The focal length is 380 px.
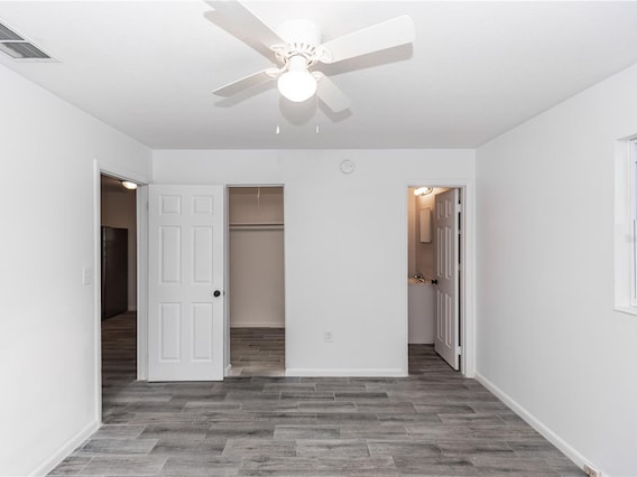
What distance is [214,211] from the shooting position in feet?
12.7

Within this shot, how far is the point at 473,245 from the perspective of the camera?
408 cm

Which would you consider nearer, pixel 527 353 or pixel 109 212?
pixel 527 353

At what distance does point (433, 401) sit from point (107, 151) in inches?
140

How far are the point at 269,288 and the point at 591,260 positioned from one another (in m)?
4.70

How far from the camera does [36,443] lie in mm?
2272

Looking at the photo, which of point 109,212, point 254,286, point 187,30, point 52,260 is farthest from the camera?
point 109,212

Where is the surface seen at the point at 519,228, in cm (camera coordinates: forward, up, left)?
(323, 8, -168)

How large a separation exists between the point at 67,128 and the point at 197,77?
3.60 feet

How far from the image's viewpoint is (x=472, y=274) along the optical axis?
408 centimetres

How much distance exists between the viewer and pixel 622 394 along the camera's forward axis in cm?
218

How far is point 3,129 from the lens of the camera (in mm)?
2022

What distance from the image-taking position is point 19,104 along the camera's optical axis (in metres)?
2.14

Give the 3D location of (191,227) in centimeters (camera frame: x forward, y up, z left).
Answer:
(389, 11, 132)

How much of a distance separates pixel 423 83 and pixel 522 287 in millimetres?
1924

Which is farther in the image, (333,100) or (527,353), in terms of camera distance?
(527,353)

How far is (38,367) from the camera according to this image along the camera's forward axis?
229cm

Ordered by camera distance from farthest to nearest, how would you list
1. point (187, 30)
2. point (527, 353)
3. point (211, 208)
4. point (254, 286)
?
1. point (254, 286)
2. point (211, 208)
3. point (527, 353)
4. point (187, 30)

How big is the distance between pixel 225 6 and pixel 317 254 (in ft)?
10.1

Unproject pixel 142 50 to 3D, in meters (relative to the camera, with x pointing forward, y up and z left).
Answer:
(1.87, 0.94, 0.88)

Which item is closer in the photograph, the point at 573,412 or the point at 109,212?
the point at 573,412

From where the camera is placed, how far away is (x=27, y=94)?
7.21 feet

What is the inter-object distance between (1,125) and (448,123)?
305 cm
